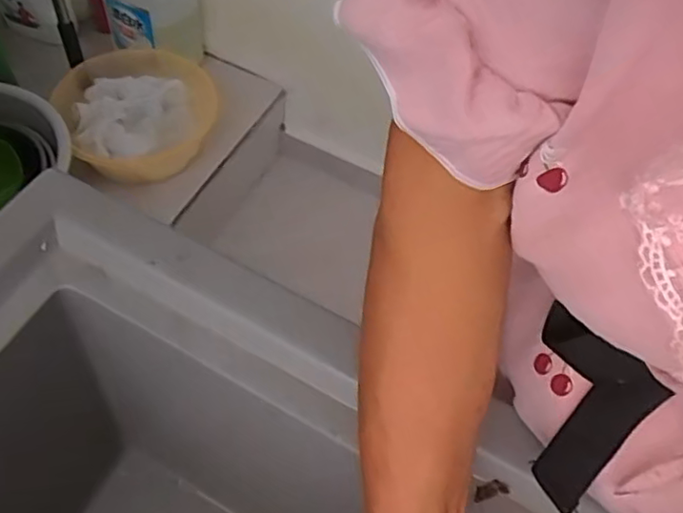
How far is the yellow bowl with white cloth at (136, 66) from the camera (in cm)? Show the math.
Endpoints: (49, 101), (220, 101)
True size ≈ 31.0 cm
Apparent size = 220 - 49 = 171 px
Focal length ≈ 600 px
Depth = focal length × true size / apparent size = 600 × 31.0 / 171 = 108.8 cm
